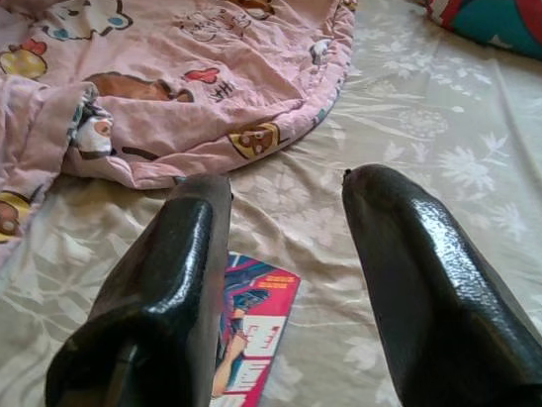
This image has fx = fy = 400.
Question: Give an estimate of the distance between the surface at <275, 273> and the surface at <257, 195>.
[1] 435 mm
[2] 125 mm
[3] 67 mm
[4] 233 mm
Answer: 2

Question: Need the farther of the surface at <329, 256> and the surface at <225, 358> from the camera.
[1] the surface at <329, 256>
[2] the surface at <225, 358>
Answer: 1

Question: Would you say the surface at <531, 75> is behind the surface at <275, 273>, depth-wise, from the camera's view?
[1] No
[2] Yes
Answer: 2

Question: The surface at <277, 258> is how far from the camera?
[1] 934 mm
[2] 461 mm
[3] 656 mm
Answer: 2

